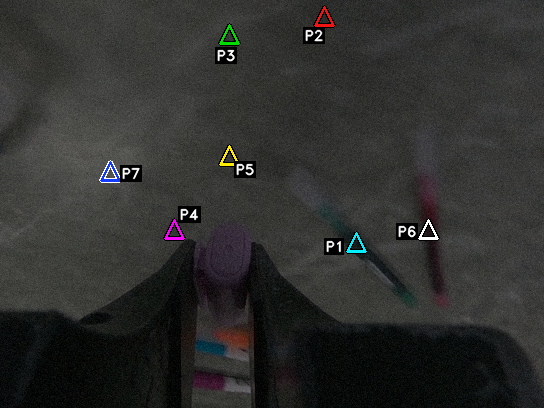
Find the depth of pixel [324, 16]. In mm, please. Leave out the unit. 191
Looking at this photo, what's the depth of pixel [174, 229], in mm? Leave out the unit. 226
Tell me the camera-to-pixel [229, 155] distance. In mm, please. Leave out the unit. 212
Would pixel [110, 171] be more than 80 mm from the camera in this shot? yep
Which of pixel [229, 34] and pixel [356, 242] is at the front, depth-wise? pixel [229, 34]
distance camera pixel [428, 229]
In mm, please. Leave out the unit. 255
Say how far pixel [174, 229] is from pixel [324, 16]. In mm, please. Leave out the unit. 144
